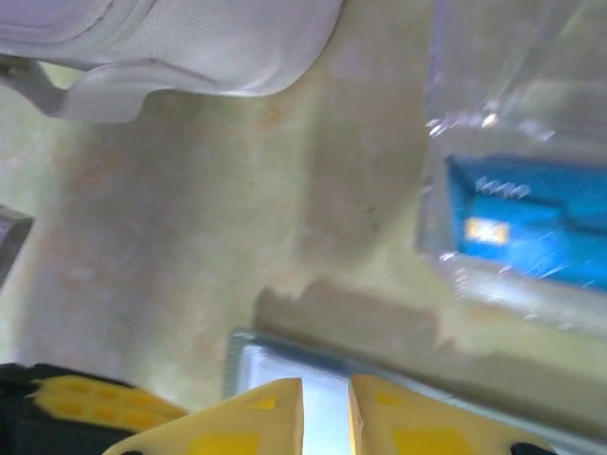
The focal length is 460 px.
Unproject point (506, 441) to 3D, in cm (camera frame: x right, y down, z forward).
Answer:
(2.8, 3.0, 6.4)

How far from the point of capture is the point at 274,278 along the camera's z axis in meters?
0.208

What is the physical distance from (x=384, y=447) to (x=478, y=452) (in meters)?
0.013

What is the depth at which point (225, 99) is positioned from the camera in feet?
0.745

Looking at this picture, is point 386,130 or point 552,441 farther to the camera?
point 386,130

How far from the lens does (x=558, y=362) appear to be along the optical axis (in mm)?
143

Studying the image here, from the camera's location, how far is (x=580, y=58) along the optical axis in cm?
13.9

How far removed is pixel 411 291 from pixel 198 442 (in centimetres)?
11.5

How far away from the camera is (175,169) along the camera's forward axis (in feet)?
0.811

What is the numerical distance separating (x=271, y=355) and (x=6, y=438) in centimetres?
9.3

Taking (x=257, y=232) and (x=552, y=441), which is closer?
(x=552, y=441)

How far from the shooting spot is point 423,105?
0.553 ft

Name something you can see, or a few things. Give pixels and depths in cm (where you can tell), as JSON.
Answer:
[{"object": "blue card", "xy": [576, 235], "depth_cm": 11.1}, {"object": "clear tray", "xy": [551, 75]}]

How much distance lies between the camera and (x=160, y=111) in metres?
0.255

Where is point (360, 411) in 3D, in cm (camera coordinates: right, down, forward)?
(0.9, 3.0, 7.5)

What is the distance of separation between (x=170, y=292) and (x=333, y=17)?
0.159m

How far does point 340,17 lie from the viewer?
18.9 cm

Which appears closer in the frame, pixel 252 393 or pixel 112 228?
pixel 252 393
